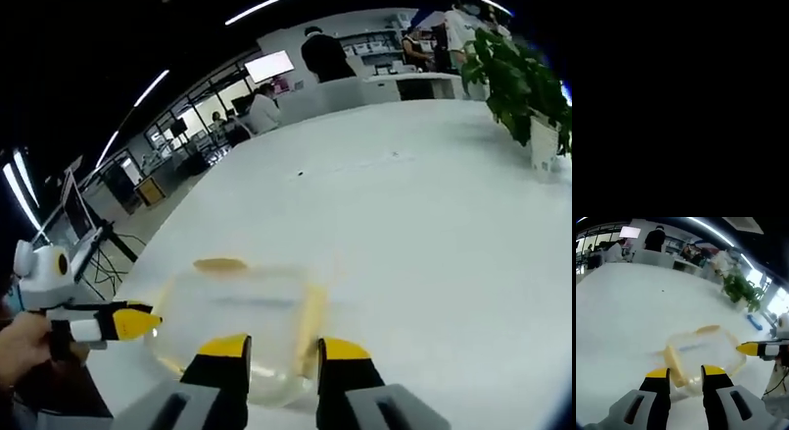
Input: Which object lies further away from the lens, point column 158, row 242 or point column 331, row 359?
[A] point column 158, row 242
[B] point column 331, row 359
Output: A
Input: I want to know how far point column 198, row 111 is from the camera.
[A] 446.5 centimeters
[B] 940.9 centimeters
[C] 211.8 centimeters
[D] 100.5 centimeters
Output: A
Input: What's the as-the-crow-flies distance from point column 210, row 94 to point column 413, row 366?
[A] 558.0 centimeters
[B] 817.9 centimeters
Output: A
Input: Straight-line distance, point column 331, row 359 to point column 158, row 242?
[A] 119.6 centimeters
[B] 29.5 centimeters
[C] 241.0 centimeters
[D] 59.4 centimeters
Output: D
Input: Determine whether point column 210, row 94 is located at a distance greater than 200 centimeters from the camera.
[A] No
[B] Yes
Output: B
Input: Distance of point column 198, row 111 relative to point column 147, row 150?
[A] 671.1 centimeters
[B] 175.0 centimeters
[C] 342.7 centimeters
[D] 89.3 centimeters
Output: B
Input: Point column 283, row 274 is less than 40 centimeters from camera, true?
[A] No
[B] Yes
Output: B
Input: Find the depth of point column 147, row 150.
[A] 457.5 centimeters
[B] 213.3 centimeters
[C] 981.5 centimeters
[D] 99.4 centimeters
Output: A
